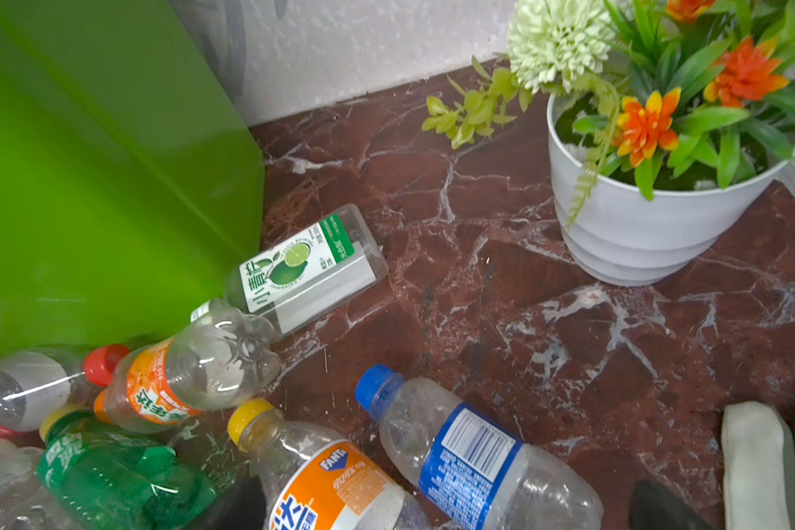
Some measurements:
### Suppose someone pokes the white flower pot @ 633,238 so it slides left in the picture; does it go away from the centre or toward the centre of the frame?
toward the centre

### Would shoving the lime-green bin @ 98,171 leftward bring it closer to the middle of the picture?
no

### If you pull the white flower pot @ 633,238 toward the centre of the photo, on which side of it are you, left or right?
left

